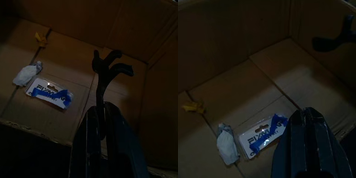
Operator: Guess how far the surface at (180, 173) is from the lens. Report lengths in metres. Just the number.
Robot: 0.321
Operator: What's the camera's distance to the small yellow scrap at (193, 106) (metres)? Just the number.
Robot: 0.373
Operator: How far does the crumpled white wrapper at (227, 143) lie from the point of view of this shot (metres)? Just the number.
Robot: 0.337
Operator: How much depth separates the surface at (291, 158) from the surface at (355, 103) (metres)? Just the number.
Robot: 0.315
